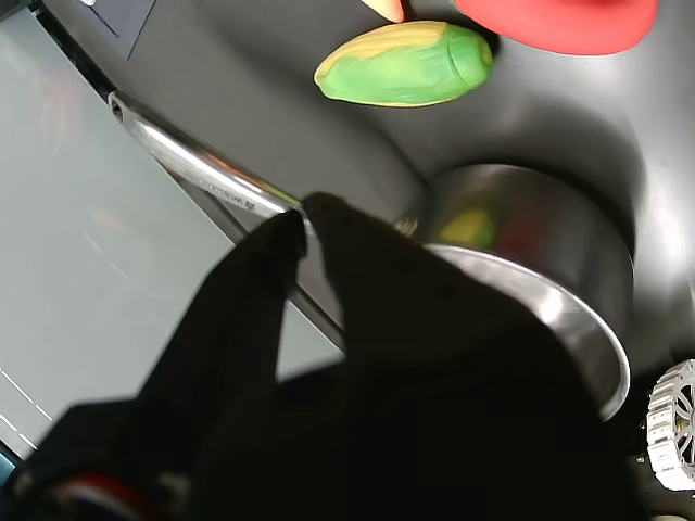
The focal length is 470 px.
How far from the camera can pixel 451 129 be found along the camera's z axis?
0.29 m

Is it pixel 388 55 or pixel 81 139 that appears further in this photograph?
pixel 81 139

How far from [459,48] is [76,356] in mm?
504

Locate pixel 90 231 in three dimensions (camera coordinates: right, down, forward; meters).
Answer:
(-0.299, -0.039, 0.507)

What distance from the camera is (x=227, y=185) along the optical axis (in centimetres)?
28.7

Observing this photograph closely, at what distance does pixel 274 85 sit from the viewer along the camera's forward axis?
34.8 centimetres

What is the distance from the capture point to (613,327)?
0.22 metres

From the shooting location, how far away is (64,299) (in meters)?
0.48

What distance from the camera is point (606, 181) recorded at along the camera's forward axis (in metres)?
0.26

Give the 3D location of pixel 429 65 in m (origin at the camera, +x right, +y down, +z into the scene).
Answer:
(0.049, -0.104, 0.225)

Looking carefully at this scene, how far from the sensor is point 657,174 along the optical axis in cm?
23.1

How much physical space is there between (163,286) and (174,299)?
0.83 inches

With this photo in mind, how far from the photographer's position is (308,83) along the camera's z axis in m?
0.33

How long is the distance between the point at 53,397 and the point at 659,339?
0.64m

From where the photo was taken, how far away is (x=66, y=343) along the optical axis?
0.47m

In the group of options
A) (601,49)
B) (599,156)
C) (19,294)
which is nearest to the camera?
(601,49)

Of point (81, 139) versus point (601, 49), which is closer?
point (601, 49)

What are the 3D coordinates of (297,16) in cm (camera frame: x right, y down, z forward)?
(-2.7, -16.9, 28.3)

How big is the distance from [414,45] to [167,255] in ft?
1.41

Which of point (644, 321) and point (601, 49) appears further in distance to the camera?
point (644, 321)

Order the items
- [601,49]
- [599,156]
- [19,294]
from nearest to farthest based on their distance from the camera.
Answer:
[601,49] < [599,156] < [19,294]

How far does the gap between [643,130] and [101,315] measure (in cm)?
55.8

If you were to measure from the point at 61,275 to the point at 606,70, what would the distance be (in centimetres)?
56.6
